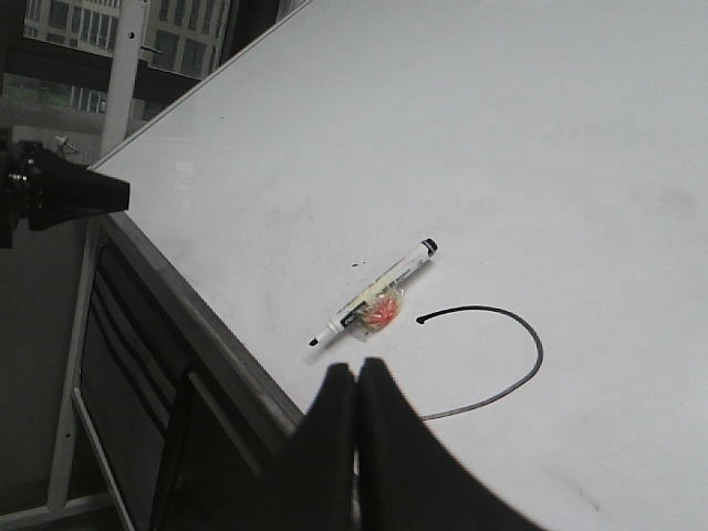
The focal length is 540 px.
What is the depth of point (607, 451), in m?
0.326
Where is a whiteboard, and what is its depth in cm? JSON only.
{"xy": [522, 133], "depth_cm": 53.8}
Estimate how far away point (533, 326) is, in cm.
39.8
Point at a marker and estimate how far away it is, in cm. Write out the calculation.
Location: (402, 270)
Opposite edges: (310, 346), (434, 243)
Apparent size = sqrt((434 - 310)^2 + (346 - 243)^2) = 161 px
Actual size: about 13.7 cm
Depth = focal length * actual size / apparent size = 540 * 13.7 / 161 = 46.0 cm
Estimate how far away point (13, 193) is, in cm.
38.5
